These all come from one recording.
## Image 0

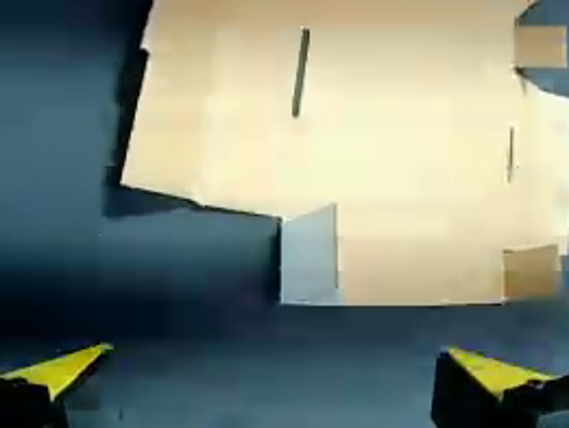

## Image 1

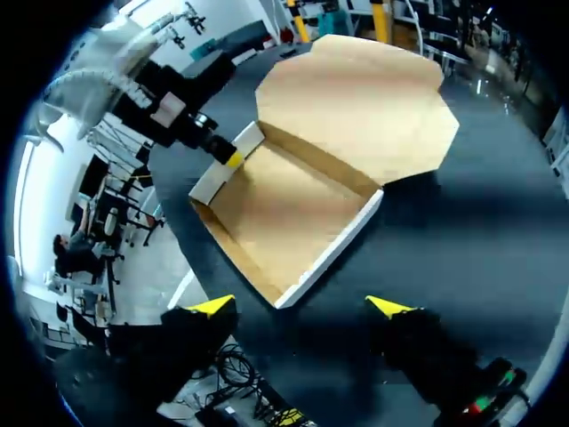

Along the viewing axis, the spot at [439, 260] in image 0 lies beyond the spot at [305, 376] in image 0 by 4.6 centimetres.
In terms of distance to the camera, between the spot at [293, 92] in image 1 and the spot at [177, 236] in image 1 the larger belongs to the spot at [177, 236] in image 1.
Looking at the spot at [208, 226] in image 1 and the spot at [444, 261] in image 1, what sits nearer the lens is the spot at [444, 261] in image 1.
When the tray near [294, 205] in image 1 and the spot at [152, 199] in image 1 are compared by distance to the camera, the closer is the tray near [294, 205] in image 1.
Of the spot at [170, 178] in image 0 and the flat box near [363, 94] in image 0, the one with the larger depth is the flat box near [363, 94] in image 0.
